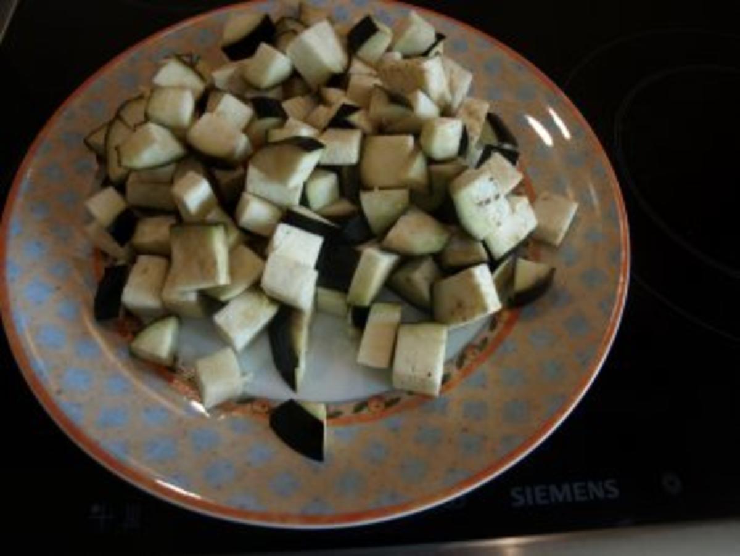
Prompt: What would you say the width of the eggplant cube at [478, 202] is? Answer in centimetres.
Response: Best guess: 2.1 centimetres.

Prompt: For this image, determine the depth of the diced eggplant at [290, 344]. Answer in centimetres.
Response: Somewhere near 45.7 centimetres.

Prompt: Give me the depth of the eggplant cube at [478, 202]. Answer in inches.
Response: 18.3 inches from the camera.

